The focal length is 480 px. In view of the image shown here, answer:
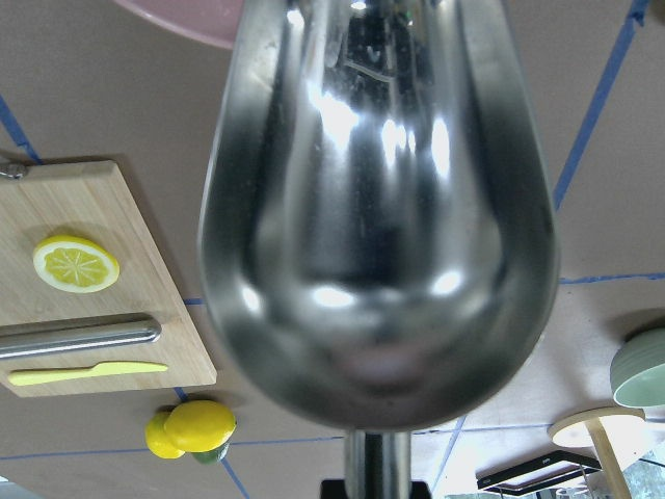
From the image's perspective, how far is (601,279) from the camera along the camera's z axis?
1.593 feet

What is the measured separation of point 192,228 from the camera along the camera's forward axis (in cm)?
40.1

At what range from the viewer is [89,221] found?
369 millimetres

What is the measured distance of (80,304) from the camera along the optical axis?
0.447 metres

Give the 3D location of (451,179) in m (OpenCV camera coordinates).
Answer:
(0.027, -0.016, 0.110)

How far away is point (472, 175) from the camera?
0.111 m

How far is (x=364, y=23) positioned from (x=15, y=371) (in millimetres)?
581

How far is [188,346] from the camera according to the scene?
1.686ft

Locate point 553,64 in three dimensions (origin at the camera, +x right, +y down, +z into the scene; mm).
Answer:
(140, -117, 306)

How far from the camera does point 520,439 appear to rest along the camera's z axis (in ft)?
2.736

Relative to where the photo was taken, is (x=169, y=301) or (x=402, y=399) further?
(x=169, y=301)

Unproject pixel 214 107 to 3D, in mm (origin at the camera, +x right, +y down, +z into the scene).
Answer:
(-79, -93, 317)

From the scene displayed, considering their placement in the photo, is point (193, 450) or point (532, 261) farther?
point (193, 450)

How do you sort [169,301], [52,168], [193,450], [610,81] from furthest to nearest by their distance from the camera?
[193,450] → [169,301] → [52,168] → [610,81]

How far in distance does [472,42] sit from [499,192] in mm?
38

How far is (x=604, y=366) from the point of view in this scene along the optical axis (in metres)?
0.633

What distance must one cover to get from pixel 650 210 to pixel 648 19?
0.184 m

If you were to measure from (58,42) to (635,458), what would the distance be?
3.706 feet

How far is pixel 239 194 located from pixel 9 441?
83.1cm

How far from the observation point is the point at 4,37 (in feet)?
0.904

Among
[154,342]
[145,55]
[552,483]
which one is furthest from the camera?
[552,483]

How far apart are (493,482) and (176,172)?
938 mm

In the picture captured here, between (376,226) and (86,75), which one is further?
(86,75)
